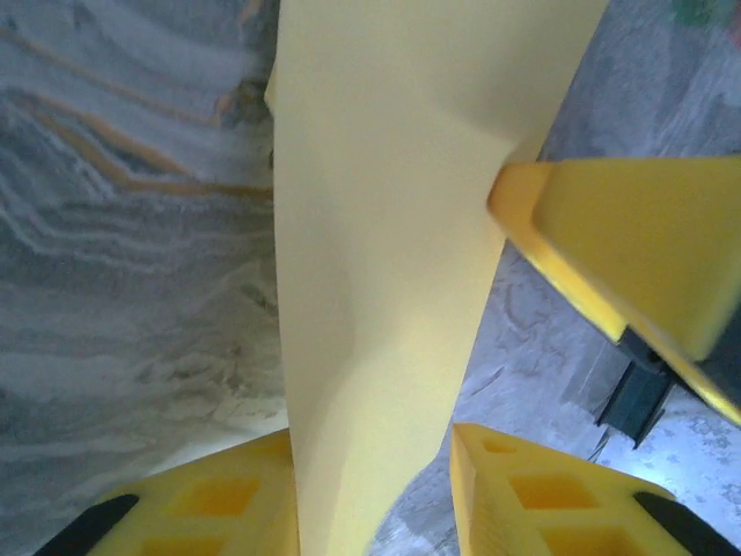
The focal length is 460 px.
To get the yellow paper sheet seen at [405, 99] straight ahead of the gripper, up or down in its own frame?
Shift up.
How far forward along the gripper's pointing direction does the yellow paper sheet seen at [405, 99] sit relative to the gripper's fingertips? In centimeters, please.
Estimated 3 cm.
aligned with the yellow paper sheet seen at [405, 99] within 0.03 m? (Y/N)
N
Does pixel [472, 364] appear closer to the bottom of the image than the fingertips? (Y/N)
N.
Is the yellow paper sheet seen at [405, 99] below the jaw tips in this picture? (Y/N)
N.
